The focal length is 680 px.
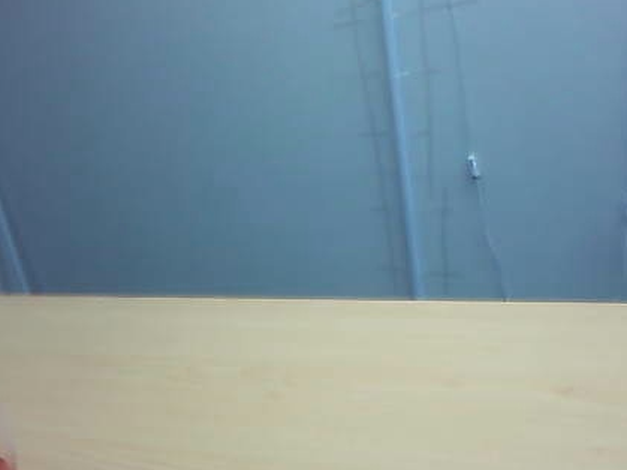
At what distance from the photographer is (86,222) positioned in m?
2.678

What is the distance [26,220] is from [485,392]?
2.544 metres

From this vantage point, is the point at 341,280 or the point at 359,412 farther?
the point at 341,280

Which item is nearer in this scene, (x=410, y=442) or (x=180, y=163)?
(x=410, y=442)

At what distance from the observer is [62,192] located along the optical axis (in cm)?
266.4

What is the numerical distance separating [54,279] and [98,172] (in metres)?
0.530

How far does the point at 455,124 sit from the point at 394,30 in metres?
0.336

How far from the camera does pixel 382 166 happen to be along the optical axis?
2.194 meters

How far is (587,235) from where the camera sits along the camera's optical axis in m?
2.020

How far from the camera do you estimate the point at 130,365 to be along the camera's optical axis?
0.759m

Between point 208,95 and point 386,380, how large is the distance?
185.6 centimetres

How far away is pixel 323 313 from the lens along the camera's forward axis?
0.815 meters

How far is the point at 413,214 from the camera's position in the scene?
220.4 centimetres

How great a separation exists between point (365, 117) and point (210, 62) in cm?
55.3

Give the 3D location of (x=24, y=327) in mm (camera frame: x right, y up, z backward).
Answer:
(-384, -124, -943)

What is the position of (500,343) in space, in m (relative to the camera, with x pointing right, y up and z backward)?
(0.184, -0.107, -0.657)

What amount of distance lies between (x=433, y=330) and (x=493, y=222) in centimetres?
147.5

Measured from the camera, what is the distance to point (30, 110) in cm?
259.2

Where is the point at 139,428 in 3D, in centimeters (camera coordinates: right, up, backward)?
(-15.4, -17.3, -61.9)

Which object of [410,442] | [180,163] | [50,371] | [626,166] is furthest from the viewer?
[180,163]

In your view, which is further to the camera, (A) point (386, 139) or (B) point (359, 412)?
(A) point (386, 139)

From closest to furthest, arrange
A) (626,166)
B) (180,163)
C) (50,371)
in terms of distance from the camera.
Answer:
(50,371) < (626,166) < (180,163)

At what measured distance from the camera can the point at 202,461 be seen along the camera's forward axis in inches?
21.58
